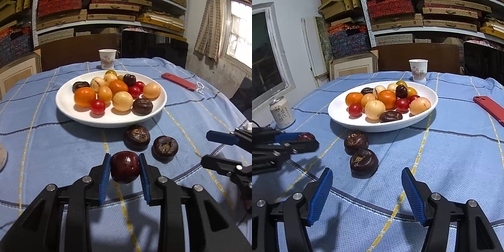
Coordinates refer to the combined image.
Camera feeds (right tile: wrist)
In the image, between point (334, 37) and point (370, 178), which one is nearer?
point (370, 178)

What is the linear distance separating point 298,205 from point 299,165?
0.585ft

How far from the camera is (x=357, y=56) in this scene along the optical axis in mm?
1356

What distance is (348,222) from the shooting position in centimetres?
12.1

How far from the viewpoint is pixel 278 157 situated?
10.7 cm

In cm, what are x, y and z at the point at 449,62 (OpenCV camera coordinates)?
(68.5, -60.6, 103.2)

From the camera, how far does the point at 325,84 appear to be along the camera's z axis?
25.17 inches

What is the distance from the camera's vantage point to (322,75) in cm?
150.8

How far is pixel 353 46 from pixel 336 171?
5.314 ft

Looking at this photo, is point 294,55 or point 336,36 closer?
point 294,55

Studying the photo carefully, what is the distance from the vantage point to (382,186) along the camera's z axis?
0.160 metres

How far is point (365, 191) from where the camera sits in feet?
0.513

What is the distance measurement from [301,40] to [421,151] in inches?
65.59

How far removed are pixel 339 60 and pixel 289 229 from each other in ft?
5.626

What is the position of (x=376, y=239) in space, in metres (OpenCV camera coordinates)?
(0.001, 0.117, 0.102)

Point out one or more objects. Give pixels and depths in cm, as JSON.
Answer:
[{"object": "white plate", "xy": [430, 109], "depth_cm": 22.6}]

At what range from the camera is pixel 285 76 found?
1139 millimetres

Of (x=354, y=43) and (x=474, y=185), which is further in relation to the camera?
(x=354, y=43)
